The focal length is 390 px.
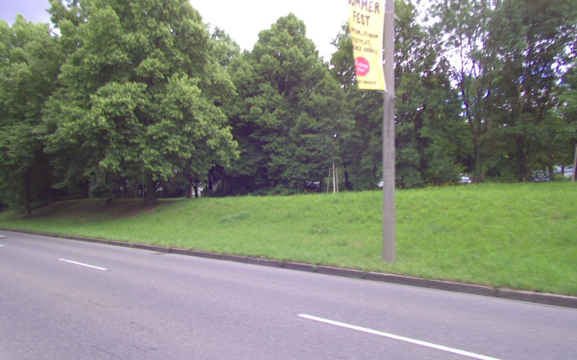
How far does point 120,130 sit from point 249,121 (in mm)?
15116

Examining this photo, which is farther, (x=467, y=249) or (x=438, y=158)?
(x=438, y=158)

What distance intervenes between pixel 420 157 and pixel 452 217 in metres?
21.6

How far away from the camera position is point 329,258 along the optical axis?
31.1 feet

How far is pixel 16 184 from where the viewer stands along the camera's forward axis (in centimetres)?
3630

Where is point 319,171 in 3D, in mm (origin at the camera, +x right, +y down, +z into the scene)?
(2920, -746, 35974)

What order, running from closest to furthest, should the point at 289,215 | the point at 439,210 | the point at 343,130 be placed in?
the point at 439,210 → the point at 289,215 → the point at 343,130

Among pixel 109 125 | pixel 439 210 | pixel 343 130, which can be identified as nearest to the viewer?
pixel 439 210

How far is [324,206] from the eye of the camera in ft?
52.0

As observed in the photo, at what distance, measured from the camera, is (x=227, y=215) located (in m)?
18.7

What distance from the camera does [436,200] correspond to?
43.9ft

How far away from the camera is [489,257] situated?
828 cm

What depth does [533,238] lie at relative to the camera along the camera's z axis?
8967mm

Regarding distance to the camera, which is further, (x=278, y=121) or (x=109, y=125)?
(x=278, y=121)

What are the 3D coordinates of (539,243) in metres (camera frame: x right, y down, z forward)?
(5.68, 1.39, 8.78)

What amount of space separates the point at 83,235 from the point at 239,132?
21025mm

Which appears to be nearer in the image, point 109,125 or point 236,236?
point 236,236

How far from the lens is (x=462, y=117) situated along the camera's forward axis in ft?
104

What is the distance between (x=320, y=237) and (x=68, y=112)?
15957 millimetres

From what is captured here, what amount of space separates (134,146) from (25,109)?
11824mm

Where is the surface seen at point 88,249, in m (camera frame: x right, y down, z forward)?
(-7.40, 2.52, 14.07)

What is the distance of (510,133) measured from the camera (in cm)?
2938

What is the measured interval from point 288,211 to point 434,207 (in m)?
5.96
